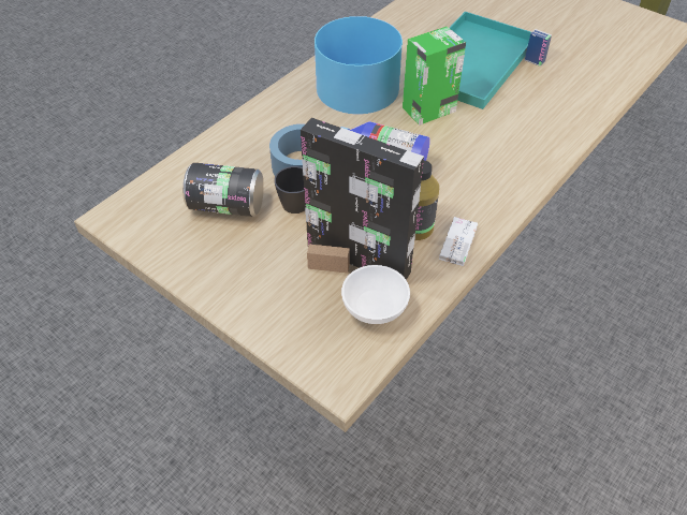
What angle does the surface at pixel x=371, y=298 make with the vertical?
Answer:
90 degrees
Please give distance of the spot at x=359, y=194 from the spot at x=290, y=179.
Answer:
8.8 in
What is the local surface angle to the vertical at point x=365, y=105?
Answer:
0 degrees
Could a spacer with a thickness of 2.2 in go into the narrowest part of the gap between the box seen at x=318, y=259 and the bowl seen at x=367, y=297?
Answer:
no
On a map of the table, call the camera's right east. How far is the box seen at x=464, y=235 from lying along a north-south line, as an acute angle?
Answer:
21 degrees
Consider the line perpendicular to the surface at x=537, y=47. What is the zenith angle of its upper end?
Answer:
90 degrees
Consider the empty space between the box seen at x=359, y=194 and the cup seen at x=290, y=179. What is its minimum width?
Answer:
1.8 in
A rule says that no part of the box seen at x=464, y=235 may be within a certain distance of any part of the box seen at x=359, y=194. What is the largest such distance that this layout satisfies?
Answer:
2.0 in
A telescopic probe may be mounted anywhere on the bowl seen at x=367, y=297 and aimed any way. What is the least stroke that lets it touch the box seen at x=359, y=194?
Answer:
0.3 in
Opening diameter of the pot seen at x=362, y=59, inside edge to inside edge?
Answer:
6.0 in
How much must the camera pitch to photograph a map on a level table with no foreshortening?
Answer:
40 degrees
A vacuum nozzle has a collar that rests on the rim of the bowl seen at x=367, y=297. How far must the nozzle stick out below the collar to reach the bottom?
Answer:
1.2 in
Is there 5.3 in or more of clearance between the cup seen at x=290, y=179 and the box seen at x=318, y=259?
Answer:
no
